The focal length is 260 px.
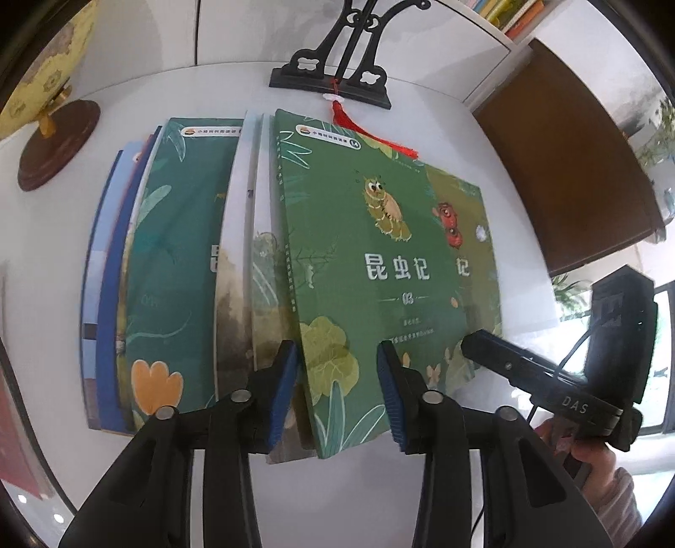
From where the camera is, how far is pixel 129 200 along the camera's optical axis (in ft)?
0.429

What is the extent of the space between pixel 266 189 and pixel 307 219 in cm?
3.2

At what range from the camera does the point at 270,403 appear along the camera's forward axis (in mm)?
74

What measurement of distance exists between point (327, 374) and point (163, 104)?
1.022 feet

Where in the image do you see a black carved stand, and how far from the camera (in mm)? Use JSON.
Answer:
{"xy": [337, 79], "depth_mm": 246}

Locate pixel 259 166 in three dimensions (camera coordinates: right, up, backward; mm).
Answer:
(-48, 73, -148)

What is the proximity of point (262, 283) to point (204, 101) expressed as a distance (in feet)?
0.764

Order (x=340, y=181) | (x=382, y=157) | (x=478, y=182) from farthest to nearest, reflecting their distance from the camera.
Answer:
(x=478, y=182), (x=382, y=157), (x=340, y=181)

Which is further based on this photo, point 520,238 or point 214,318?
point 520,238

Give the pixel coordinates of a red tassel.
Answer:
(371, 134)

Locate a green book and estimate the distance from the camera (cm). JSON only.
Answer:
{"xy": [358, 236], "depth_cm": 16.2}

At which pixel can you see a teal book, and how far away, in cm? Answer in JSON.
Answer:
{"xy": [177, 261], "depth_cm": 12.6}

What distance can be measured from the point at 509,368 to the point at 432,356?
0.065 m

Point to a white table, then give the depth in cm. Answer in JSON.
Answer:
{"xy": [337, 498], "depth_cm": 14.3}

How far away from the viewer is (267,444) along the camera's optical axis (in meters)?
0.063

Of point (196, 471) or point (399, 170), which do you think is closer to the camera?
point (196, 471)

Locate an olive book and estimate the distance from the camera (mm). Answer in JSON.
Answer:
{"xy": [468, 236], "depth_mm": 252}

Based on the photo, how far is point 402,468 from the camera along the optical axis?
165mm

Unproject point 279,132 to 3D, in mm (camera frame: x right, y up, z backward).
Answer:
(-38, 101, -153)

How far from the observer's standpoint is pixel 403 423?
0.067 m

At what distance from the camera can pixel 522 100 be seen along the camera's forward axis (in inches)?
11.50

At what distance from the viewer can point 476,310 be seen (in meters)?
0.227

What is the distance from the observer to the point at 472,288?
0.233 meters
